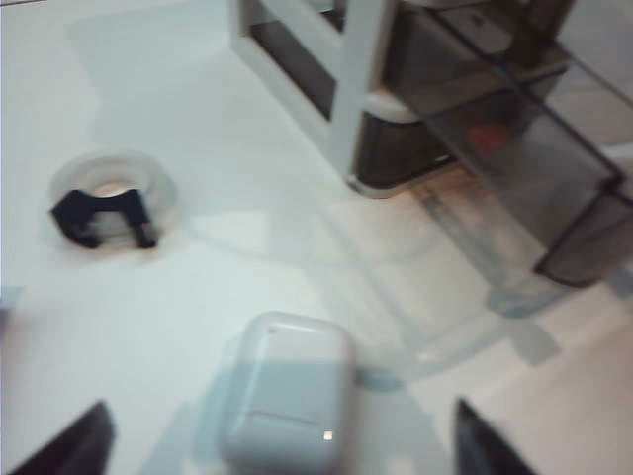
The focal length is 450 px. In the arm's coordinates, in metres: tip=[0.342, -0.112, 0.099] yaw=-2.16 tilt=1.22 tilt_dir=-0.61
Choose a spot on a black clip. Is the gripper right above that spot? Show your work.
Black clip: at (73, 212)
Going straight down, the gripper lands: below the picture
Error right in the picture ≈ -0.094 m
Error up in the picture ≈ 0.096 m
Picture right, in the arm's axes = (cos(yaw), sin(yaw)) = (cos(-2.16), sin(-2.16)) = (-0.556, -0.831)
Picture up, in the arm's axes = (-sin(yaw), cos(yaw)) = (0.831, -0.556)
Move = error right * picture right + error up * picture up = -0.094 * (-0.556, -0.831) + 0.096 * (0.831, -0.556) = (0.132, 0.025) m
Goal = tip + move = (0.342, -0.112) + (0.132, 0.025) = (0.474, -0.087) m
Length of the move = sqrt(0.132^2 + 0.025^2) = 0.134 m
Lined up (within 0.02 m)? 0.134 >= 0.02, so no
